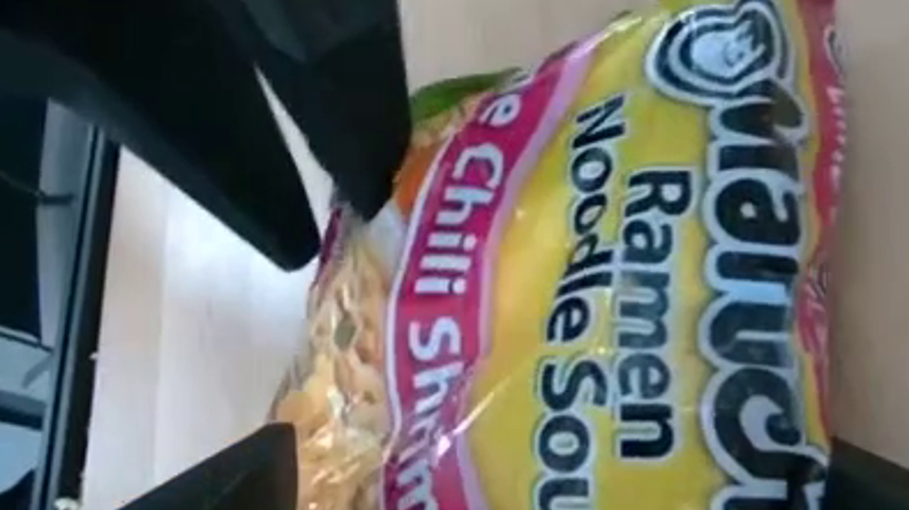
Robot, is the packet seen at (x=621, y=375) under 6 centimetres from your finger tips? yes
